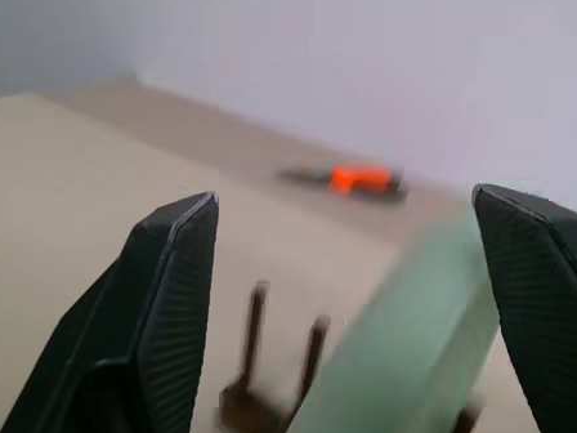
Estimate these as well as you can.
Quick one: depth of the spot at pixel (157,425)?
Roughly 67 mm
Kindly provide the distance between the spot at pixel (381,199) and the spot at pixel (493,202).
Roughly 494 mm
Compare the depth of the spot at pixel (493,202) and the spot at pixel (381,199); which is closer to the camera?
The spot at pixel (493,202)
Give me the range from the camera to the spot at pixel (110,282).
Roughly 70 mm
